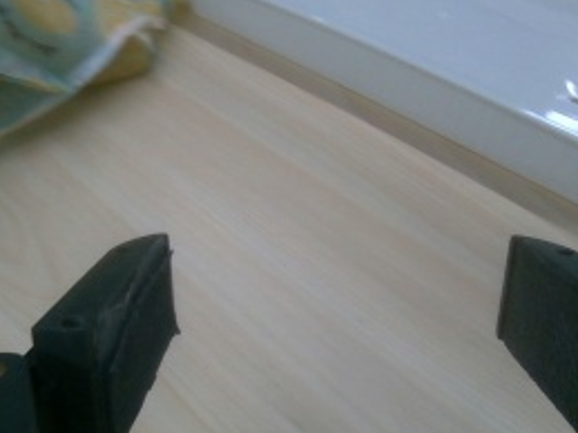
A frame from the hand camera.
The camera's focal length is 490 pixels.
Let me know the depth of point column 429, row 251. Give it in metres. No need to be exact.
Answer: Approximately 0.22 metres.
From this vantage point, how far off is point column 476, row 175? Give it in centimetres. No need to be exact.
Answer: Looks like 25 centimetres.
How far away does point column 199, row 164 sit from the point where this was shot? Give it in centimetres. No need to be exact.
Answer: 26 centimetres or so.
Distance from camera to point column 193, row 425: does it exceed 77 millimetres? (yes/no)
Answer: yes
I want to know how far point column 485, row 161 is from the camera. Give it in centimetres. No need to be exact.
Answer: 25 centimetres from the camera.
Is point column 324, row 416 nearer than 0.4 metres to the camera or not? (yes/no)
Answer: yes
